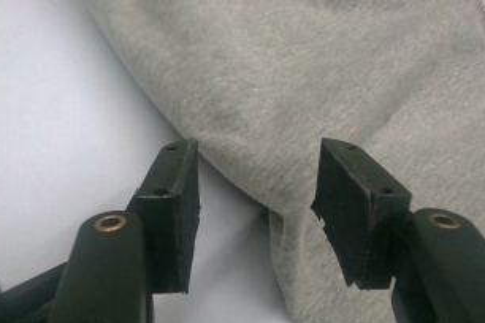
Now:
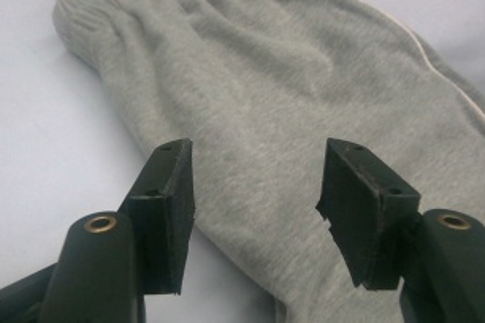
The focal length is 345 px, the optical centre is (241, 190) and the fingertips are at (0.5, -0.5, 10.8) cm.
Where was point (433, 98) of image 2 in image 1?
[452, 3]
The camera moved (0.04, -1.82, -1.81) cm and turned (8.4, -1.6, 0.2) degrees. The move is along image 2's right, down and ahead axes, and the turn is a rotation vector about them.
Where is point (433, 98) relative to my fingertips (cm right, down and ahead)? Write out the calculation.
In image 1: (452, 3)
Lens distortion: small
With the camera's turn undone = (452, 3) rotated by (-8.4, 1.6, -0.2) degrees = (451, 61)
Shift in y = 61 - 98 = -37 px
Pixels from centre = 61 - 190 = -129 px
Depth = (focal length · move down - pixels from centre · move ahead) / shift = (345 · (-1.82) - (-129) · (-1.81)) / (-37) = (-627.9 - 233.49) / (-37) = -861.39 / (-37) = 23.3 cm
Right of the camera = (x - centre x) · depth / focal length = (433 - 241) · 23.3 / 345 = 13.0 cm
Down from the camera = (y - centre y) · depth / focal length = (98 - 190) · 23.3 / 345 = -6.2 cm
From the fingertips = (right, down, depth) - fingertips = (13.0, -6.2, 23.3) - (0.5, -0.5, 10.8) = (12.5, -5.7, 12.5) cm
Is that point where the fingertips would close? no
